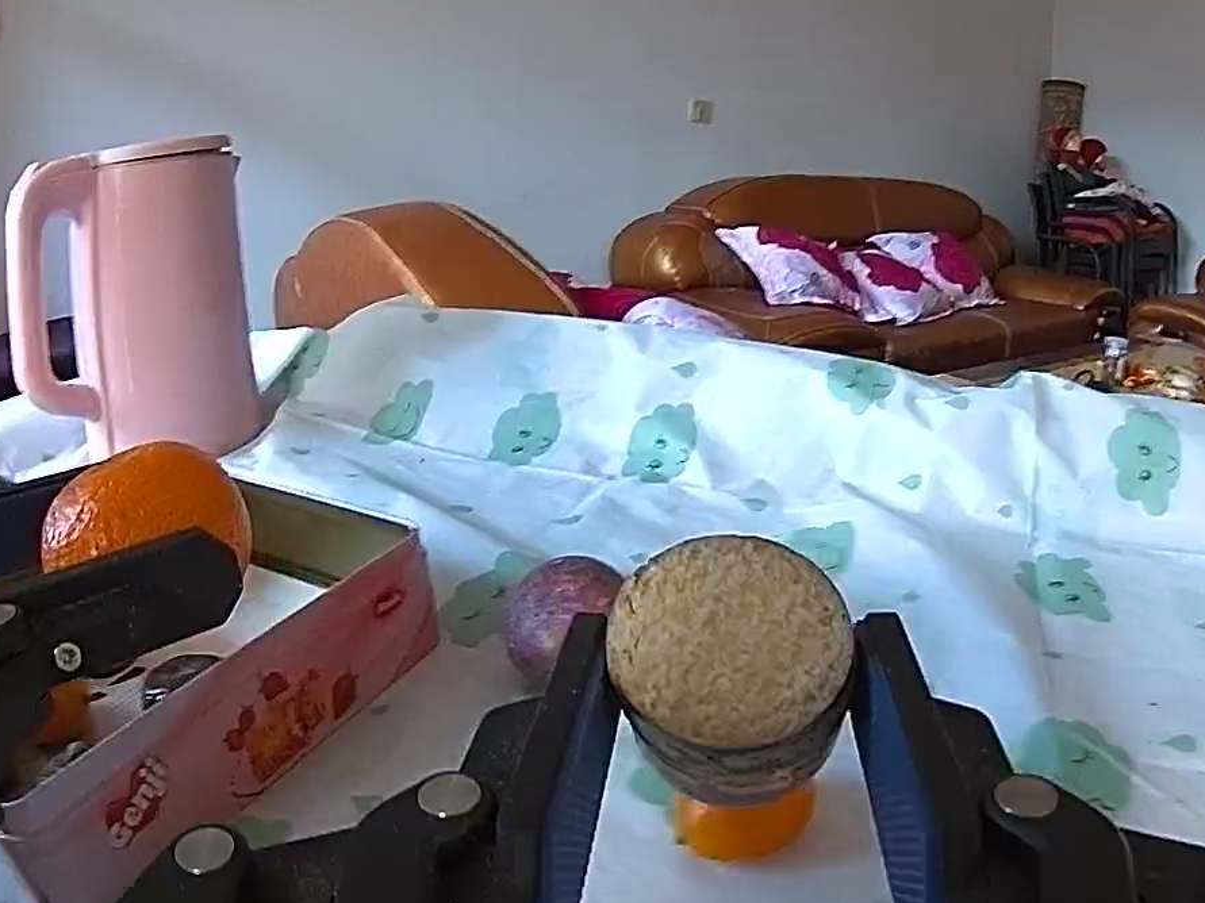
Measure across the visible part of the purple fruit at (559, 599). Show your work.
Actual size ≈ 4.5 cm
Opposite edges: (510, 657), (594, 560)
Size in pixels = √((594 − 510)² + (657 − 560)²) = 128 px
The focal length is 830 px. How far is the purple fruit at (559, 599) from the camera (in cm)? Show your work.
Distance = focal length × actual size / size in pixels = 830 × 4.5 / 128 = 29.2 cm
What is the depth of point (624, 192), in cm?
292.2
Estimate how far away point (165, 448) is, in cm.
13.6
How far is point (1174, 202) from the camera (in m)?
3.926
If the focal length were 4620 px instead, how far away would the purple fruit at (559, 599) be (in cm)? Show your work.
Distance = focal length × actual size / size in pixels = 4620 × 4.5 / 128 = 162.4 cm
